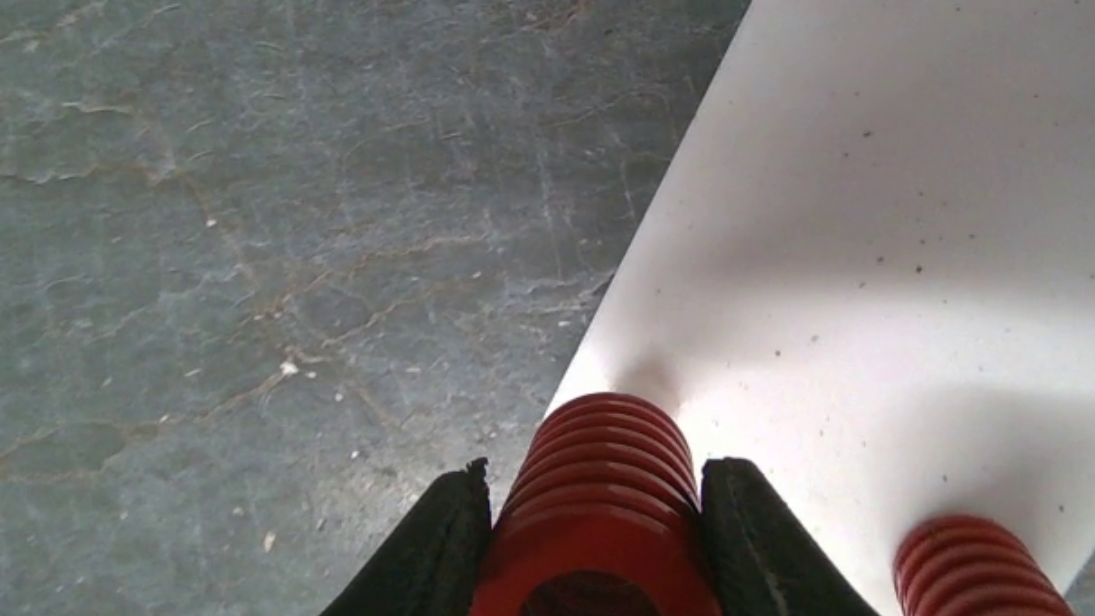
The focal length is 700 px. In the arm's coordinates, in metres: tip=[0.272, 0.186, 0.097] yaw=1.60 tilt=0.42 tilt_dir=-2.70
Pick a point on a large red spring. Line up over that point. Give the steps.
Large red spring: pixel (597, 602)
Spot straight below the gripper: (579, 502)
Error right in the picture ≈ 0.003 m
Error up in the picture ≈ -0.011 m
Picture right, in the arm's axes = (cos(yaw), sin(yaw)) = (cos(1.60), sin(1.60)) = (-0.029, 1.000)
Picture up, in the arm's axes = (-sin(yaw), cos(yaw)) = (-1.000, -0.029)
Move = error right × picture right + error up × picture up = 0.003 × (-0.029, 1.000) + (-0.011) × (-1.000, -0.029) = (0.011, 0.003) m
Goal = tip + move = (0.272, 0.186) + (0.011, 0.003) = (0.283, 0.189) m
Length of the move = √(0.011² + 0.003²) = 0.011 m
Lined up already (within 0.02 m)? 0.011 < 0.02, so yes
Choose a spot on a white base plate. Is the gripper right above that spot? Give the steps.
White base plate: pixel (880, 295)
Spot straight below the gripper: (579, 502)
Error right in the picture ≈ 0.055 m
Error up in the picture ≈ 0.019 m
Picture right, in the arm's axes = (cos(yaw), sin(yaw)) = (cos(1.60), sin(1.60)) = (-0.029, 1.000)
Picture up, in the arm's axes = (-sin(yaw), cos(yaw)) = (-1.000, -0.029)
Move = error right × picture right + error up × picture up = 0.055 × (-0.029, 1.000) + 0.019 × (-1.000, -0.029) = (-0.021, 0.054) m
Goal = tip + move = (0.272, 0.186) + (-0.021, 0.054) = (0.251, 0.240) m
Length of the move = √((-0.021)² + 0.054²) = 0.058 m
Lined up (within 0.02 m)? 0.058 ≥ 0.02, so no
